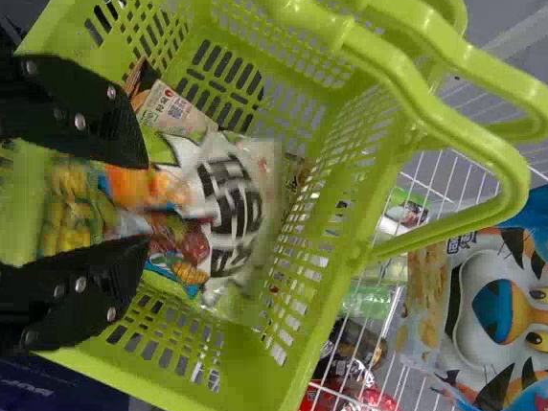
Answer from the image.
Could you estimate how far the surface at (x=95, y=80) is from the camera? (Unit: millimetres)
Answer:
Approximately 137 millimetres.
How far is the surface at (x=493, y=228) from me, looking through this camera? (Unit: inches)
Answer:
Approximately 14.6 inches.
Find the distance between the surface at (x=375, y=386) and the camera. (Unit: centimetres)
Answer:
Approximately 50.5 centimetres.
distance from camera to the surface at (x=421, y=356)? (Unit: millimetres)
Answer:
Approximately 391 millimetres.
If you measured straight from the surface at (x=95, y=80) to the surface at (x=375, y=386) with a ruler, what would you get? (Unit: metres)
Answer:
Approximately 0.509 metres.
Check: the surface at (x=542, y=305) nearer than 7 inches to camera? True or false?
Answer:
False.
